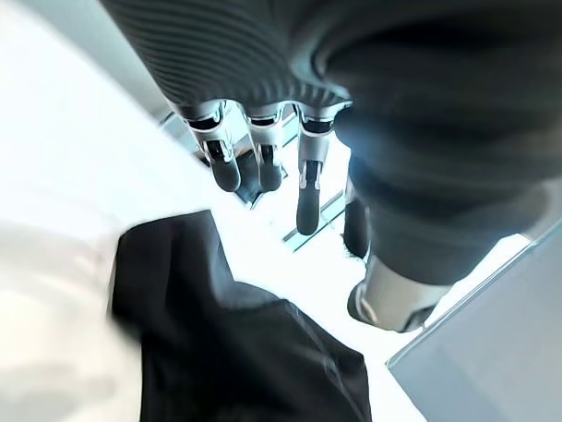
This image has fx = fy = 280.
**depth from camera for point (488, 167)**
2.1 inches

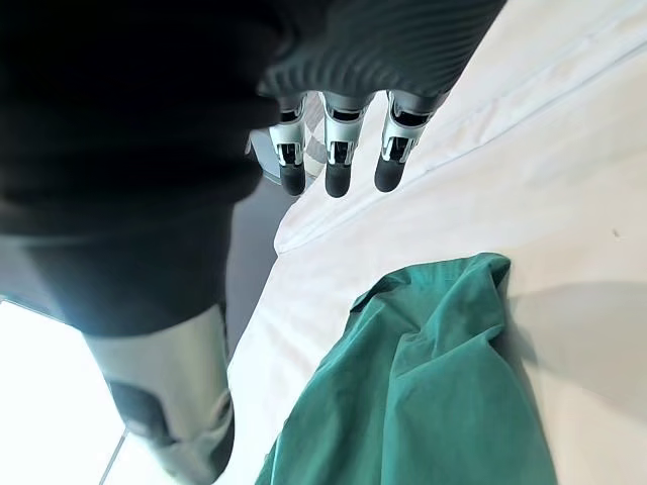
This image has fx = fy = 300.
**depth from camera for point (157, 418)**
2.6 inches

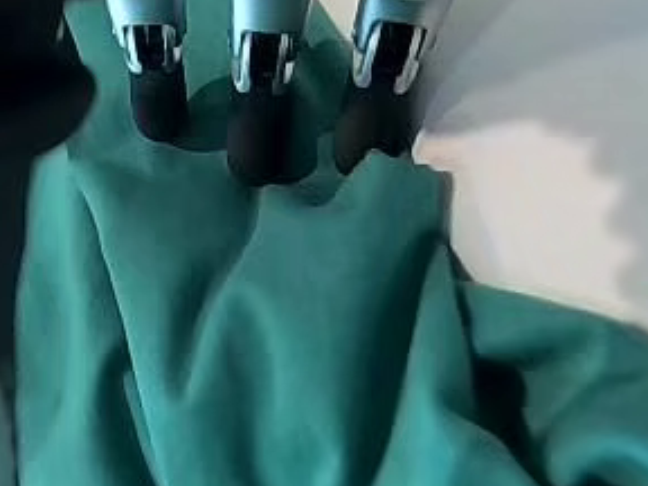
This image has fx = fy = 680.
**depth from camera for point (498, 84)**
5.7 inches

